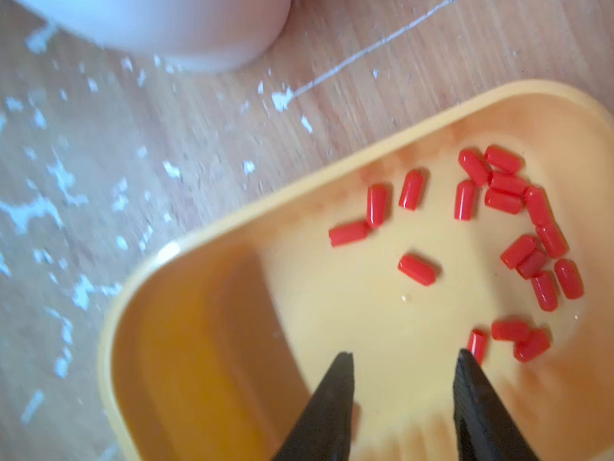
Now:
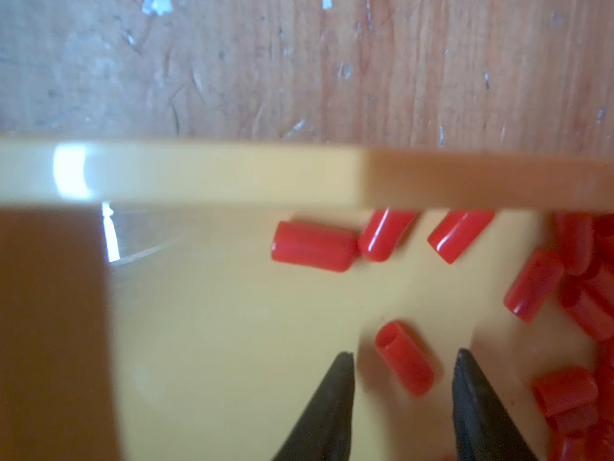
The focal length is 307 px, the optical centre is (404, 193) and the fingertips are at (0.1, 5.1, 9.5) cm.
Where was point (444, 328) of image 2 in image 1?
[432, 246]
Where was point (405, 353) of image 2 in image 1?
[415, 267]
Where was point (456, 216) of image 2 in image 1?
[406, 183]
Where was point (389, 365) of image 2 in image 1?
[409, 277]
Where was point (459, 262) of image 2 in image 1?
[420, 208]
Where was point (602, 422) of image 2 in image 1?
[555, 261]
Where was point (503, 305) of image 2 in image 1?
[457, 219]
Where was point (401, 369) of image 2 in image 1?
[416, 276]
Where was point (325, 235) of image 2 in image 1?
[351, 226]
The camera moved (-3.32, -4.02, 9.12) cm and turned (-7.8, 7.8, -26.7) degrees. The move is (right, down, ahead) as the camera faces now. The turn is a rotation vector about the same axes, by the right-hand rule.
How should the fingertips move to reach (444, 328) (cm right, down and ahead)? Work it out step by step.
Match in image 1: (432, 246)
Lens distortion: small
With the camera's turn undone = (432, 246) rotated by (7.8, -7.8, 26.7) degrees = (375, 202)
Shift in y = 202 - 328 = -126 px
Pixels from centre = 202 - 193 = 9 px
Depth = (focal length * move down - pixels from centre * move ahead) / shift = (307 * (-4.02) - 9 * 9.12) / (-126) = (-1234.14 - 82.08) / (-126) = -1316.22 / (-126) = 10.4 cm
Right of the camera ≈ 1.4 cm
Down from the camera ≈ 4.3 cm
Offset = (right, down, depth) - fingertips = (1.4, 4.3, 10.4) - (0.1, 5.1, 9.5) = (1.3, -0.8, 0.9) cm
Between the fingers? maybe
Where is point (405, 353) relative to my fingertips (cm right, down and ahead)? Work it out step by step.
Match in image 1: (415, 267)
Lens distortion: small
With the camera's turn undone = (415, 267) rotated by (7.8, -7.8, 26.7) degrees = (350, 213)
Shift in y = 213 - 353 = -140 px
Pixels from centre = 213 - 193 = 20 px
Depth = (focal length * move down - pixels from centre * move ahead) / shift = (307 * (-4.02) - 20 * 9.12) / (-140) = (-1234.14 - 182.4) / (-140) = -1416.54 / (-140) = 10.1 cm
Right of the camera ≈ 0.0 cm
Down from the camera ≈ 4.9 cm
Offset = (right, down, depth) - fingertips = (0.0, 4.9, 10.1) - (0.1, 5.1, 9.5) = (-0.1, -0.2, 0.6) cm
Between the fingers? maybe
